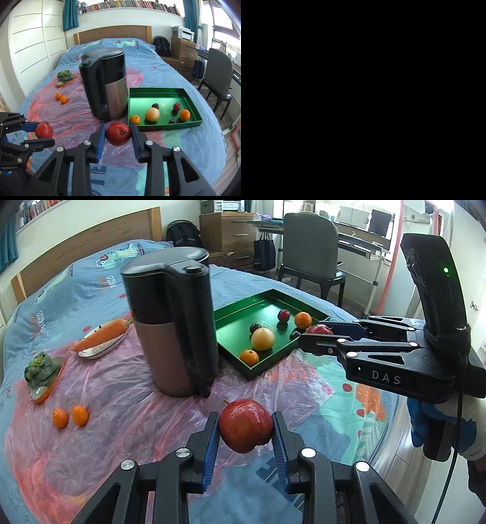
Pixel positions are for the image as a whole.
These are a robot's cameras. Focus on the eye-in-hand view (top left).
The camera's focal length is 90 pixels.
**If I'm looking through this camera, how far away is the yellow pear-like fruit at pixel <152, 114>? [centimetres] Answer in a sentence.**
From the lens, the yellow pear-like fruit at pixel <152, 114> is about 29.4 centimetres away.

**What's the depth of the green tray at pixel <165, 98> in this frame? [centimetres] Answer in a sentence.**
The green tray at pixel <165, 98> sits 39.6 centimetres from the camera.

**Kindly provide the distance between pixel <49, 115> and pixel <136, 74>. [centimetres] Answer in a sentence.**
The real-world distance between pixel <49, 115> and pixel <136, 74> is approximately 55.9 centimetres.

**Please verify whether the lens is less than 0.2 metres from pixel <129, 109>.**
No

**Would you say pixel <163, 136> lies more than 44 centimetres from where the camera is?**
No

